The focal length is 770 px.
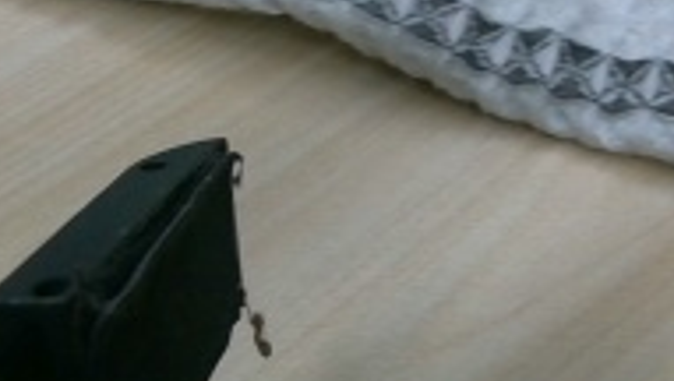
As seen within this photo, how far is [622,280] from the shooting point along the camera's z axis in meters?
0.128

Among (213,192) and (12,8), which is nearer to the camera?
(213,192)

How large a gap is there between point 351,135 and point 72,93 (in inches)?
2.22

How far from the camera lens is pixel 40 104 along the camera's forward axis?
160 millimetres

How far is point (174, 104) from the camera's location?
15.6cm

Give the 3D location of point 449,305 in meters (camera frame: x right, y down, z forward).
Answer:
(0.019, 0.019, 0.130)

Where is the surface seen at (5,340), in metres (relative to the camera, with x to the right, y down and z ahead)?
(-0.026, 0.012, 0.069)

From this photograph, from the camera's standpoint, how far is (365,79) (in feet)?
0.505

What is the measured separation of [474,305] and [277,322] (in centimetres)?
3.3

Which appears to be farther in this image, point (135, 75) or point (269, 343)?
point (135, 75)

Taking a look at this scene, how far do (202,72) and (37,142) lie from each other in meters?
0.033

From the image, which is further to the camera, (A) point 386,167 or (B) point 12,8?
(B) point 12,8

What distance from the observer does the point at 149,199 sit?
8.4 cm

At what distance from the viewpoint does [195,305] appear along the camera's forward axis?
3.48 inches

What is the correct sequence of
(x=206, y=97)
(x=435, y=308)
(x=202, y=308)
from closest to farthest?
1. (x=202, y=308)
2. (x=435, y=308)
3. (x=206, y=97)

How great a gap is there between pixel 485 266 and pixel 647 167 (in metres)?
0.037

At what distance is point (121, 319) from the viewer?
7.2cm

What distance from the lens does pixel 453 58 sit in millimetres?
142

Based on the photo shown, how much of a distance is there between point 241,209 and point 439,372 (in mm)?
46

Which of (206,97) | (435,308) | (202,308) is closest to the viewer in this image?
(202,308)

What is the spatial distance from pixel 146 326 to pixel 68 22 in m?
0.110

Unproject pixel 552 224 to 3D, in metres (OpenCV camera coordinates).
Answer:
(0.039, 0.006, 0.134)

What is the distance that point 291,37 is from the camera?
16.1cm
